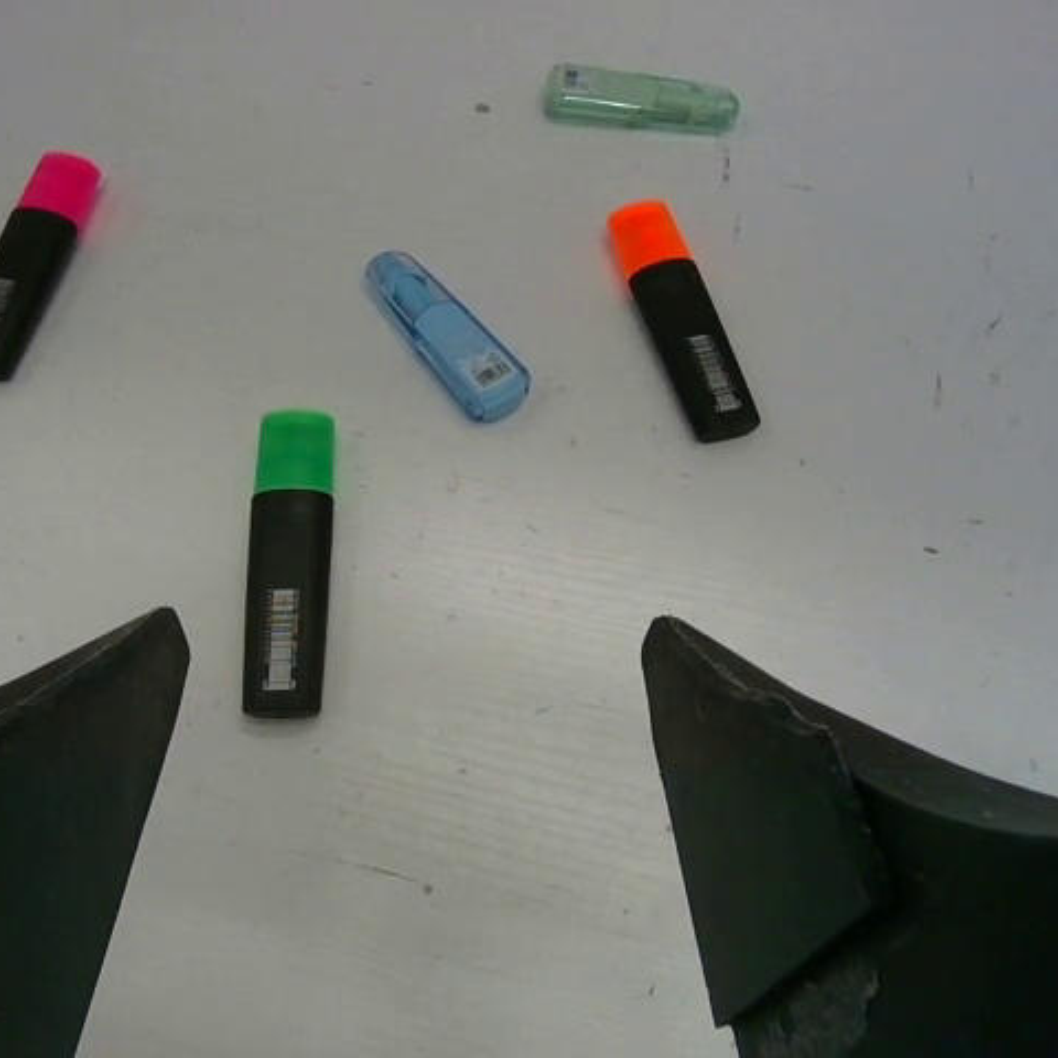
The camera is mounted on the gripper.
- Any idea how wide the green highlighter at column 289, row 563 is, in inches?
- A gripper closing on the green highlighter at column 289, row 563 needs an opening of about 1.0 inches.
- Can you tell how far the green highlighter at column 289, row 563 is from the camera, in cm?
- From where the picture was taken, the green highlighter at column 289, row 563 is about 27.5 centimetres away.
